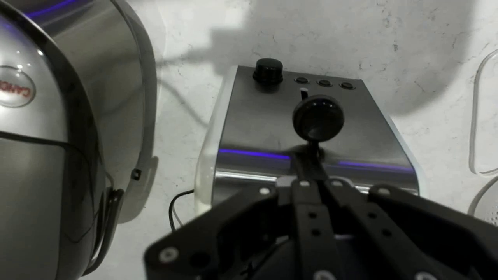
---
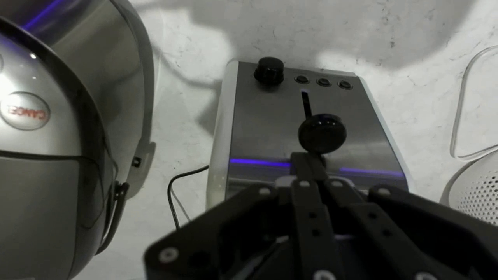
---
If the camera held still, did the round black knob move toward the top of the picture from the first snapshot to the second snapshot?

No.

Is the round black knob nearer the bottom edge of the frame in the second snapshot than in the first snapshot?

Yes.

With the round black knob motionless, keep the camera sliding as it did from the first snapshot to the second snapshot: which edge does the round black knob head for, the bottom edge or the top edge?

The bottom edge.

